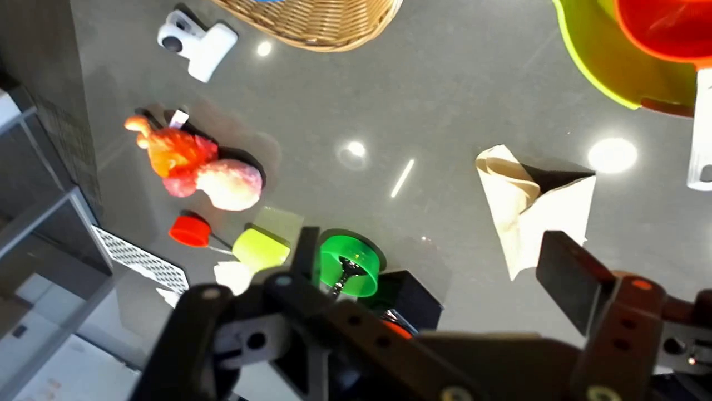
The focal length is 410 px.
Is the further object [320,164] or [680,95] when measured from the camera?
[320,164]

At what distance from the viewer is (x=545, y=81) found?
353mm

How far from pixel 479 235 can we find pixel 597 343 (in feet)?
1.495

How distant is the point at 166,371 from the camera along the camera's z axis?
8.2 centimetres

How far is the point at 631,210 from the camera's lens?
41.2 centimetres

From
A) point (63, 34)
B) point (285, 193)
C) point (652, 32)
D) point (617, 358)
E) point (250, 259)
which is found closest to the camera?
point (617, 358)

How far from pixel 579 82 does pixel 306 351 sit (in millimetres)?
343

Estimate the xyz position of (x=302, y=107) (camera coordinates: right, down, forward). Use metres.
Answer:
(-0.065, -0.112, 0.490)

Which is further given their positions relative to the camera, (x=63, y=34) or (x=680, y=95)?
(x=63, y=34)

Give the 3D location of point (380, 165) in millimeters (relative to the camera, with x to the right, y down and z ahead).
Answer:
(30, -44, 506)

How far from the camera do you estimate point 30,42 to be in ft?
7.337

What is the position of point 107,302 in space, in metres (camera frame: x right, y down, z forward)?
(-2.698, 1.096, 4.421)

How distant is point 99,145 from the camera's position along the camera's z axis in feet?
2.501

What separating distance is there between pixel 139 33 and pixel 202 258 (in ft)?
1.940

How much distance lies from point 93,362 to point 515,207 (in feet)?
16.258

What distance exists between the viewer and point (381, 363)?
7.8 cm

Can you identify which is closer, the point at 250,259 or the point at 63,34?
the point at 250,259

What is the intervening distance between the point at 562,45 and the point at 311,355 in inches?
13.05

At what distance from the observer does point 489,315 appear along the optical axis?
2.152 feet

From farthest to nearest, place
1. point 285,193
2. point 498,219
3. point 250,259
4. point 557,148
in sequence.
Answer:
point 250,259 → point 285,193 → point 498,219 → point 557,148

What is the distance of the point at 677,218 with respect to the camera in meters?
0.398

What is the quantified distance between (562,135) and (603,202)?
0.095 metres

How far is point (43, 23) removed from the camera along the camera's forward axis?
2.071 m
